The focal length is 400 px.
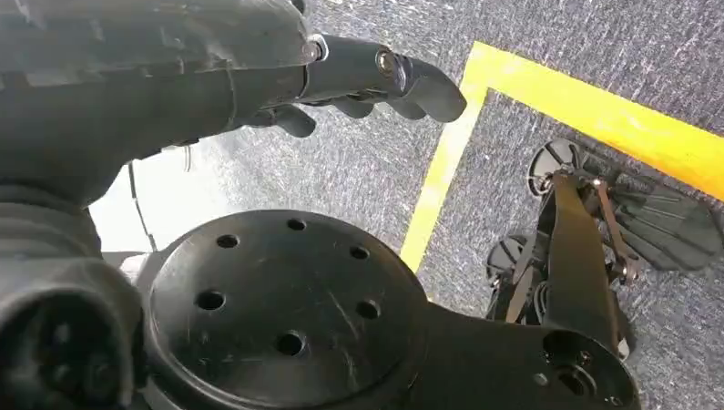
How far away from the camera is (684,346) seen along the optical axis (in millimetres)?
509

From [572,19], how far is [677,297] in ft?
1.32

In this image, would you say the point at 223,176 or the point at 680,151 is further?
the point at 223,176

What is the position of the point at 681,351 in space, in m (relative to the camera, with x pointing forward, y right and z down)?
(0.513, 0.415, 0.190)

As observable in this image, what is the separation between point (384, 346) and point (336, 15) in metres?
1.08

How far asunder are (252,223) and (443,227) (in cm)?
69.8

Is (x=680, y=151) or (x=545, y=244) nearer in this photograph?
(x=545, y=244)

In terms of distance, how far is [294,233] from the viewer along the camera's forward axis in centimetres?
17.7

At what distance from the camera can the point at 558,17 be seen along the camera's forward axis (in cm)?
58.2

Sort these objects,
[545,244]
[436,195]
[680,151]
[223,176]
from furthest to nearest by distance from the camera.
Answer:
1. [223,176]
2. [436,195]
3. [680,151]
4. [545,244]

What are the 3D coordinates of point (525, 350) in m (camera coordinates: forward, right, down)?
(0.214, 0.089, 0.079)

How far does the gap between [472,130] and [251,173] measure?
1215 mm

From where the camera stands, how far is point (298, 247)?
0.17 meters

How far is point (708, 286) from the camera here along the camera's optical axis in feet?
1.57

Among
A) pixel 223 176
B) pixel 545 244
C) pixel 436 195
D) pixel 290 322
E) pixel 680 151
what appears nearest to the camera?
pixel 290 322

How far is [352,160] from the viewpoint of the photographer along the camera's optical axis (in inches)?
42.73

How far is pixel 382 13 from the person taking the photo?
0.91 metres

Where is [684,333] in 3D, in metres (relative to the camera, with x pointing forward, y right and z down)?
(0.506, 0.413, 0.164)

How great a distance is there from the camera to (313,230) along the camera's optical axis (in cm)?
18.1

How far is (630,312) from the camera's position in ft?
1.81

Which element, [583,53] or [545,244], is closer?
[545,244]

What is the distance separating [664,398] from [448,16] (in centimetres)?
70.5

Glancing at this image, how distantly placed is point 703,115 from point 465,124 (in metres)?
0.36
